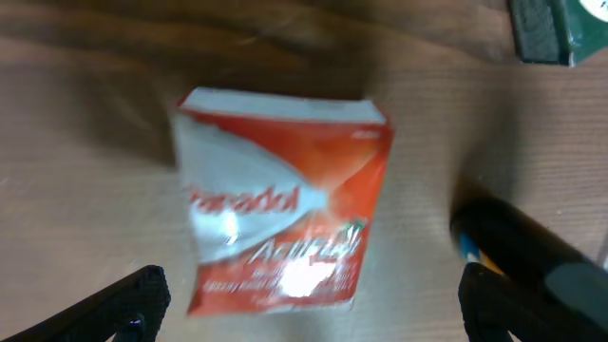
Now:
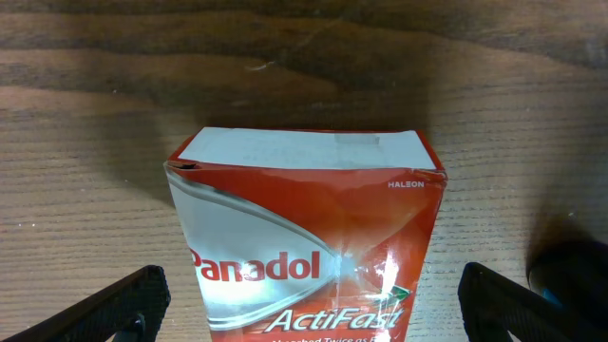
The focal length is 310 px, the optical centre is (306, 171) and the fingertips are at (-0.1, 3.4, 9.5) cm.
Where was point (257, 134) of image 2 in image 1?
[244, 95]
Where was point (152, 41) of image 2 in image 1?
[151, 9]
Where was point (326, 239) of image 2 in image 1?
[305, 176]
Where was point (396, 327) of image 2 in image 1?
[355, 255]
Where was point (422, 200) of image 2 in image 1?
[377, 148]
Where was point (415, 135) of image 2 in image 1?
[371, 103]
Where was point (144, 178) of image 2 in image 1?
[133, 137]
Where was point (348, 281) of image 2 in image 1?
[320, 213]
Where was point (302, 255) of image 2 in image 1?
[285, 189]
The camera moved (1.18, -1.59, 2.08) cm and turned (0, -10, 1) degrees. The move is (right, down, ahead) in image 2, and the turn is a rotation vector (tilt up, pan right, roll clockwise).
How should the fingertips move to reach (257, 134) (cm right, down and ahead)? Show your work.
Same point in image 1: (244, 95)
Lens distortion: small
Without the rotation = (244, 95) rotated by (0, 10, -1) degrees = (298, 97)
Shift in x = 298 − 257 = 41 px
Pixels from centre = 298 − 306 = -8 px
Depth = (focal length × move right − pixels from centre × move ahead) / shift = (310 × 1.18 − (-8) × 2.08) / 41 = (365.8 − (-16.64)) / 41 = 382.44 / 41 = 9.3 cm
Right of the camera = (x − centre x) × depth / focal length = (257 − 306) × 9.3 / 310 = -1.5 cm
Down from the camera = (y − centre y) × depth / focal length = (134 − 171) × 9.3 / 310 = -1.1 cm
Offset = (right, down, depth) − fingertips = (-1.5, -1.1, 9.3) − (-0.1, 3.4, 9.5) = (-1.4, -4.5, -0.2) cm
Between the fingers? no
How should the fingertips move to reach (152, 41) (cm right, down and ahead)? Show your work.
Same point in image 1: (151, 9)
Lens distortion: small
Without the rotation = (151, 9) rotated by (0, 10, -1) degrees = (211, 22)
Shift in x = 211 − 152 = 59 px
Pixels from centre = 211 − 306 = -95 px
Depth = (focal length × move right − pixels from centre × move ahead) / shift = (310 × 1.18 − (-95) × 2.08) / 59 = (365.8 − (-197.6)) / 59 = 563.4 / 59 = 9.5 cm
Right of the camera = (x − centre x) × depth / focal length = (152 − 306) × 9.5 / 310 = -4.7 cm
Down from the camera = (y − centre y) × depth / focal length = (41 − 171) × 9.5 / 310 = -4.0 cm
Offset = (right, down, depth) − fingertips = (-4.7, -4.0, 9.5) − (-0.1, 3.4, 9.5) = (-4.6, -7.4, 0.0) cm
Between the fingers? no
